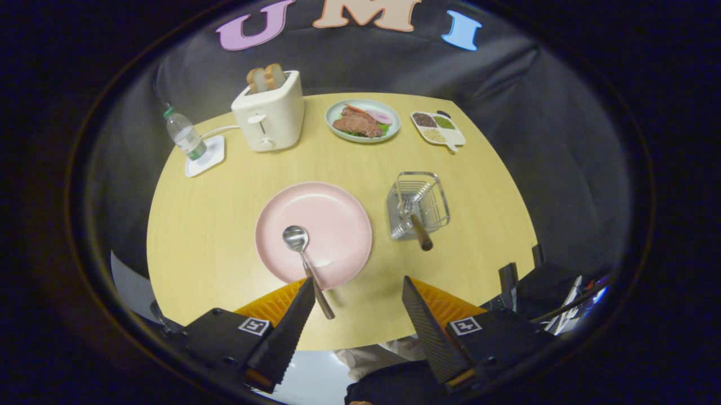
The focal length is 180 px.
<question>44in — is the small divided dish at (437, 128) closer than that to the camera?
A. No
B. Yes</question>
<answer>B</answer>
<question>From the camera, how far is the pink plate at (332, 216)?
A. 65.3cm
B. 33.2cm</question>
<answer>B</answer>
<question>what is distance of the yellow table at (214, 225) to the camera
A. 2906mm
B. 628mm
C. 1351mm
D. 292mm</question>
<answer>D</answer>
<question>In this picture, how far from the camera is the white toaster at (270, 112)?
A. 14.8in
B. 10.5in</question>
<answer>B</answer>
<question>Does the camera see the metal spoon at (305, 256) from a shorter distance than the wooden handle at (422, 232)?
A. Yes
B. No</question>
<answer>B</answer>
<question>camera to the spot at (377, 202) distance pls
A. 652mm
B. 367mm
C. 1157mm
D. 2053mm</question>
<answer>B</answer>
